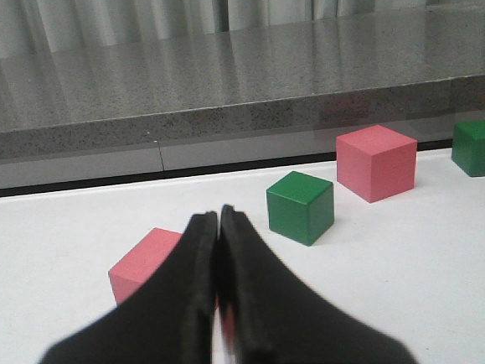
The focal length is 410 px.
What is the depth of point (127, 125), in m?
0.524
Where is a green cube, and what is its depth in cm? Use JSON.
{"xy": [301, 198], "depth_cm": 39.0}
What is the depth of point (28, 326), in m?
0.355
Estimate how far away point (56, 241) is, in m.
0.462
